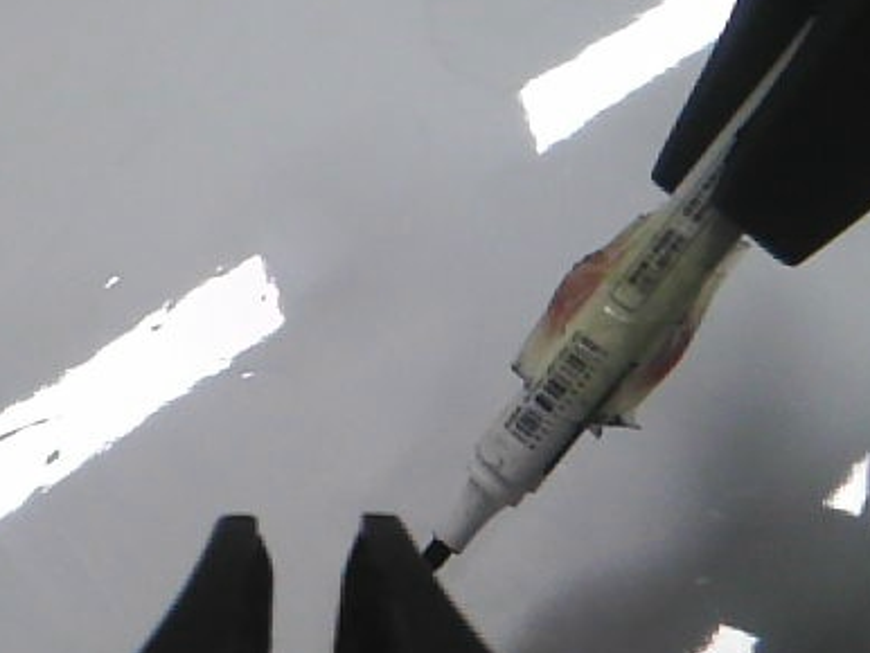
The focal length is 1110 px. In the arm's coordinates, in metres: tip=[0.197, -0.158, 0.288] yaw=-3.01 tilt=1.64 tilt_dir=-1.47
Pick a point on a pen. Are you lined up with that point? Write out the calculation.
Pen: at (587, 370)
Where the gripper would land, going straight down: (301, 595)
Offset right in the image ≈ 0.046 m
Offset up in the image ≈ 0.092 m
Image right, in the arm's axes = (cos(yaw), sin(yaw)) = (cos(-3.01), sin(-3.01)) = (-0.991, -0.131)
Image up, in the arm's axes = (-sin(yaw), cos(yaw)) = (0.131, -0.991)
Move = offset right · image right + offset up · image up = 0.046 · (-0.991, -0.131) + 0.092 · (0.131, -0.991) = (-0.034, -0.097) m
Goal = tip + move = (0.197, -0.158) + (-0.034, -0.097) = (0.163, -0.255) m
Distance to move = √((-0.034)² + (-0.097)²) = 0.103 m
Lined up (within 0.02 m)? 0.103 ≥ 0.02, so no
